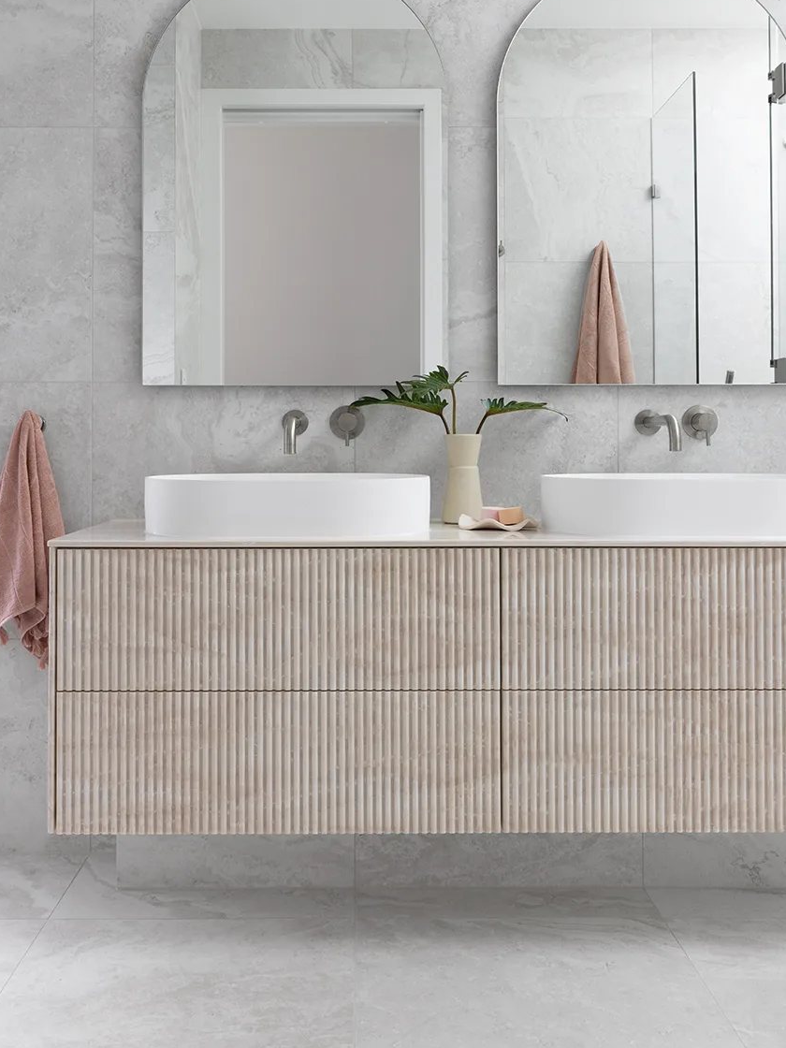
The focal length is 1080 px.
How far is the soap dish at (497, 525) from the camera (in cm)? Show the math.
Opposite edges: (458, 524), (538, 526)
Real size ≈ 14.9 cm
Size in the image = √((538 - 458)² + (526 - 524)²) = 80 px
Distance from the camera = focal length · real size / size in the image = 1080 · 14.9 / 80 = 201.2 cm
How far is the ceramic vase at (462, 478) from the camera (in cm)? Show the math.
Opposite edges: (458, 433), (457, 523)
Real size ≈ 18.3 cm
Size in the image = √((458 - 457)² + (523 - 433)²) = 90 px
Distance from the camera = focal length · real size / size in the image = 1080 · 18.3 / 90 = 219.6 cm
